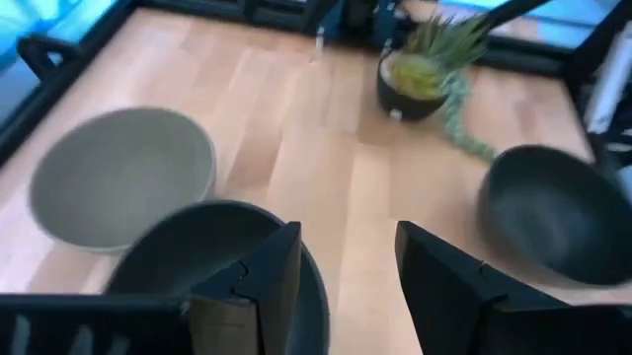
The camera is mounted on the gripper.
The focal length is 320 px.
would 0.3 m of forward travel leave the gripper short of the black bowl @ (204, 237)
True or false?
false
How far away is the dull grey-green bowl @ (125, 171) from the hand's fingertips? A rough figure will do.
roughly 0.31 m
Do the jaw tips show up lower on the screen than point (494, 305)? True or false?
false
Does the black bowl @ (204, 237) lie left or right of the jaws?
left
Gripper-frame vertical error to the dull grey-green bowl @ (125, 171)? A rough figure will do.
down 0.05 m
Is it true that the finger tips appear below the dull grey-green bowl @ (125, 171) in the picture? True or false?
true
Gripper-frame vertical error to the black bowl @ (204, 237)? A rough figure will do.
down 0.07 m
